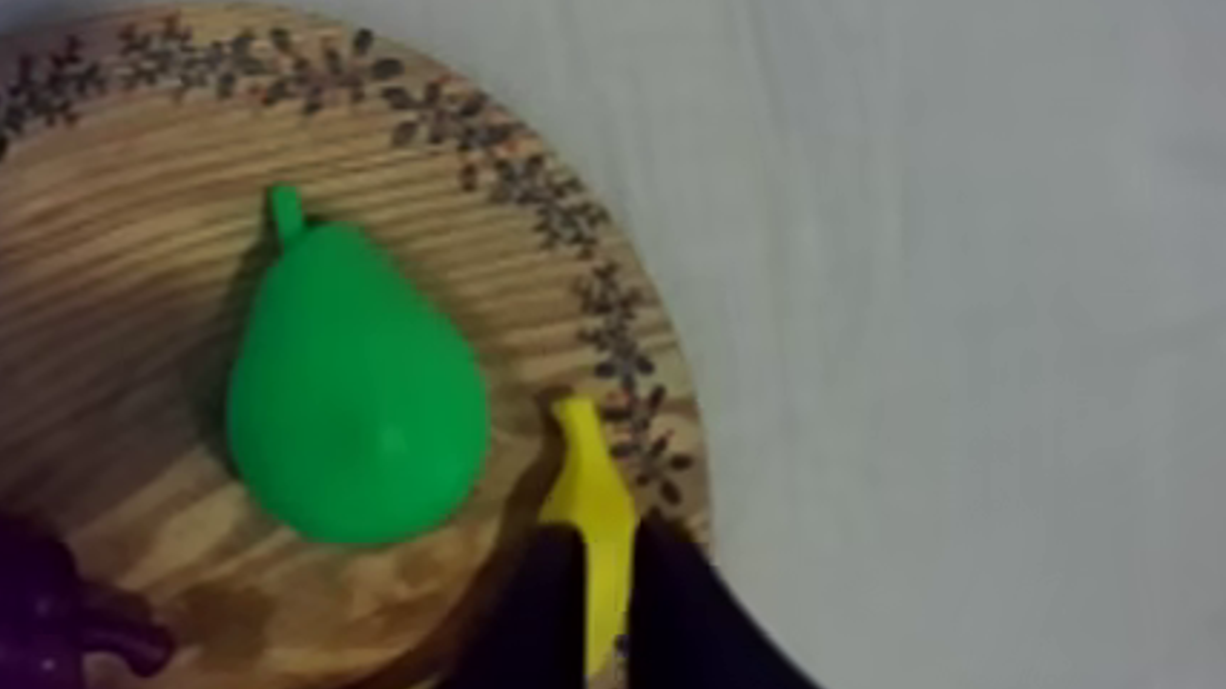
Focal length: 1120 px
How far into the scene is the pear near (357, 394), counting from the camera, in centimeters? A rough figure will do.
28 cm, roughly.
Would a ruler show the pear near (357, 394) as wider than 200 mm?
no
